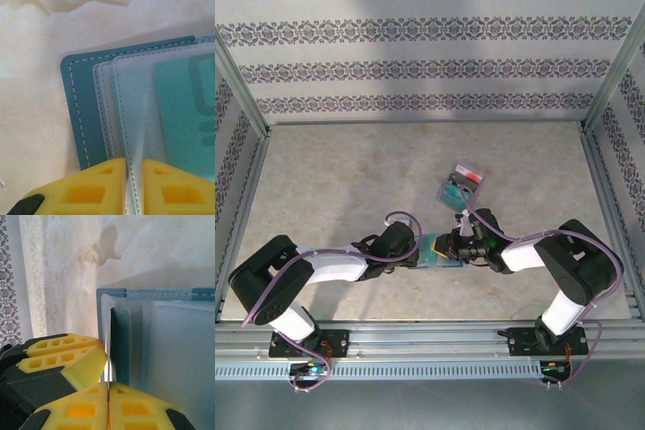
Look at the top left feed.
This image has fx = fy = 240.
Sideways distance, fingertips to the teal card at (214, 112)? 0.033 m right
Tell me how much farther the gripper must advance to line up with the teal card at (214, 112). 0.013 m
